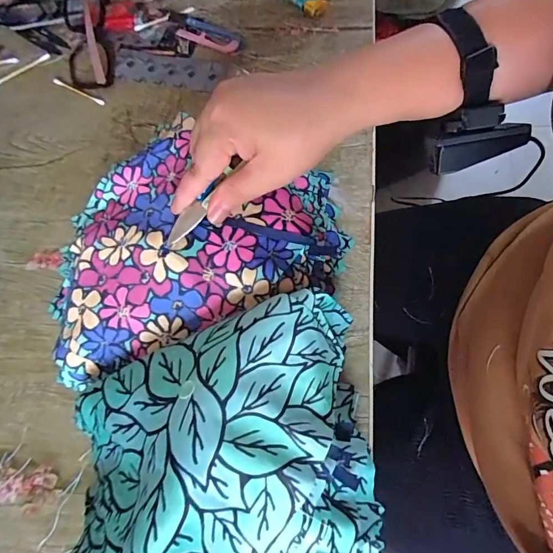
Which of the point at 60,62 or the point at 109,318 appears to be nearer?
the point at 109,318

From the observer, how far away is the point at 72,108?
1.479ft

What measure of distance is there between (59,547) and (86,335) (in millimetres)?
151

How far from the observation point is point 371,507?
0.871 feet

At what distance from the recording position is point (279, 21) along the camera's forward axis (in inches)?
17.42

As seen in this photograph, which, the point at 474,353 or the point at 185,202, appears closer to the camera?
the point at 185,202

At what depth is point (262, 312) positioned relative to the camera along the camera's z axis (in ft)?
0.843

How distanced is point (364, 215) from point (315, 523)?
0.764 ft

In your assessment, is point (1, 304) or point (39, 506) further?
point (1, 304)

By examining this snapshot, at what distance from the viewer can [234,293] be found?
280 millimetres

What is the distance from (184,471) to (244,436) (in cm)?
3.3

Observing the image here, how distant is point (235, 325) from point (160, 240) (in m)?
0.084

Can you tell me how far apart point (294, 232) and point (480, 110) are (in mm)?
155

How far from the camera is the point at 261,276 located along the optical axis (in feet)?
0.906

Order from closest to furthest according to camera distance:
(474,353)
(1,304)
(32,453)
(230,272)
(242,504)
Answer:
1. (242,504)
2. (230,272)
3. (474,353)
4. (32,453)
5. (1,304)

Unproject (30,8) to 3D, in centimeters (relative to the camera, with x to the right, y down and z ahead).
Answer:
(-27.8, -31.3, 50.2)

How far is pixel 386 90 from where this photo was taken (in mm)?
239

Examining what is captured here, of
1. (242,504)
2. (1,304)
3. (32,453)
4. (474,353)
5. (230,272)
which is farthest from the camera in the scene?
(1,304)

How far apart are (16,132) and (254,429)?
1.333ft

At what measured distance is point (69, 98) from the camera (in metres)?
0.455

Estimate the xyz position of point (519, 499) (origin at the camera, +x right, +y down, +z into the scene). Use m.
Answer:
(0.172, 0.157, 0.267)

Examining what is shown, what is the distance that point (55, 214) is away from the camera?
1.356 feet

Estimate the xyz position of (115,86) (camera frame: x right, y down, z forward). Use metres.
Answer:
(-0.165, -0.204, 0.450)
